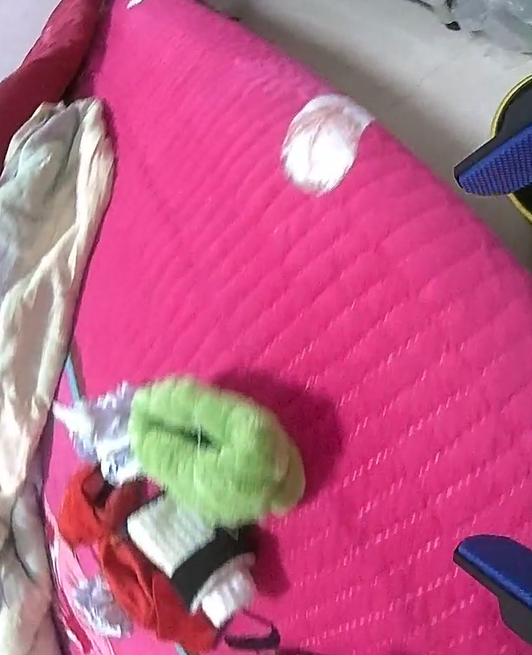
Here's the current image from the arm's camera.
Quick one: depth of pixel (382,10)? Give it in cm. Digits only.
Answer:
80.9
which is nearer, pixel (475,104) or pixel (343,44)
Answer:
pixel (475,104)
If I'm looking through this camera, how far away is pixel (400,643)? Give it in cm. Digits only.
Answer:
16.9
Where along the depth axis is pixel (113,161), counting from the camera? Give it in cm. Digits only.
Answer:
39.6
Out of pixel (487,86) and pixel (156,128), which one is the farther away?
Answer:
pixel (487,86)
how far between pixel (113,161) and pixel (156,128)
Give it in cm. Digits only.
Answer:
6.4
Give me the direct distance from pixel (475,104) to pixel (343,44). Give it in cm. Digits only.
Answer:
39.2
